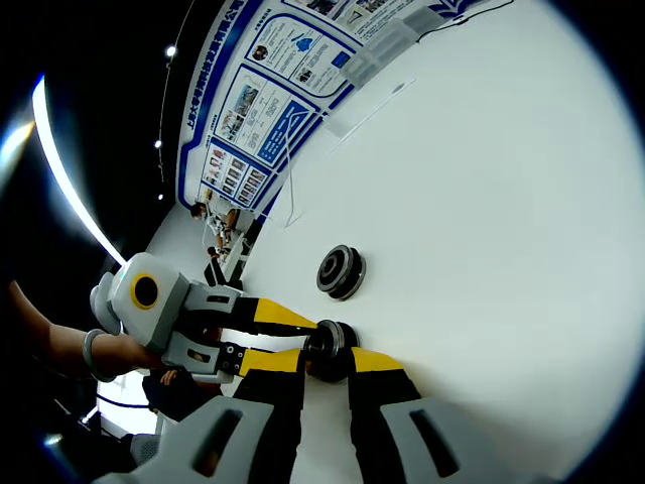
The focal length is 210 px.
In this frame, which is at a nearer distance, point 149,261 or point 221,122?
point 149,261

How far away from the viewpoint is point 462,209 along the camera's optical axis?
11.1 centimetres

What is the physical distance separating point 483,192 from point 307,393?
19.0 centimetres

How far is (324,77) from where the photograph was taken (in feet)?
5.204

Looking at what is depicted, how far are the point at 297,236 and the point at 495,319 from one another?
324 mm

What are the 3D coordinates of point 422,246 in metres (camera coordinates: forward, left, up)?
(0.127, -0.062, 0.002)

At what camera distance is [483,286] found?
8.0cm

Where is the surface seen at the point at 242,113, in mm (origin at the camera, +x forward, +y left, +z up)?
(2041, 1007, 1630)

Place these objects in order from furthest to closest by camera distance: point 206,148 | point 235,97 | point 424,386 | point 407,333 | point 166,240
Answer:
point 166,240
point 206,148
point 235,97
point 407,333
point 424,386

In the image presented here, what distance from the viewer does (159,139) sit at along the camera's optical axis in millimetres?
2201

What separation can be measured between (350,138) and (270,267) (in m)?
0.321

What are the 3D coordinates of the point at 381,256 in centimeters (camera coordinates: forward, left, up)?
(15.7, -4.2, -0.6)

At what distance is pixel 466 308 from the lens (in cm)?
8.3

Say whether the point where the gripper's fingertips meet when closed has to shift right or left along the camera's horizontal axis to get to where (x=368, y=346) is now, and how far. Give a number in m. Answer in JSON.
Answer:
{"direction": "right", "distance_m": 0.022}

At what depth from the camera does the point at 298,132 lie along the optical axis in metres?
2.222

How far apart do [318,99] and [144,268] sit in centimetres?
232.1

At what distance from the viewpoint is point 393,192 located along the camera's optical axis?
18.5 centimetres

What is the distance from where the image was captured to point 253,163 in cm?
272.6

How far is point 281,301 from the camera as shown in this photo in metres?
0.276

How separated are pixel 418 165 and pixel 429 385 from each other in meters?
0.172

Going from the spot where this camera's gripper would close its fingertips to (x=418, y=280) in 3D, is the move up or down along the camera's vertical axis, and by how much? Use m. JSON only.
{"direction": "up", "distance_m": 0.043}

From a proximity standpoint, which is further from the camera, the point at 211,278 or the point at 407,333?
the point at 211,278

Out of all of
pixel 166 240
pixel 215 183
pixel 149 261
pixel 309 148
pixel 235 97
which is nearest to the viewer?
pixel 149 261

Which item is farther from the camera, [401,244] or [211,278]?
[211,278]

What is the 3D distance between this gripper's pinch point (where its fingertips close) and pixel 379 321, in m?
0.034

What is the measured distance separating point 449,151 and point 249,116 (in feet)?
8.726

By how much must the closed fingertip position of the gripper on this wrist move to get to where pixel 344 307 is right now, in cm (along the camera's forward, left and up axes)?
(3.9, -1.0, 1.6)
